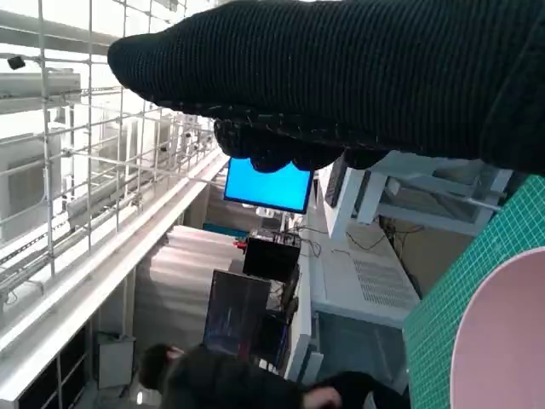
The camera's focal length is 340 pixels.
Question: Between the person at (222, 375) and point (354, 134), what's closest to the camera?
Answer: Point (354, 134), by the look of it.

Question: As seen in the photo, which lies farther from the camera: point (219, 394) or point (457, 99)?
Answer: Point (219, 394) is deeper.

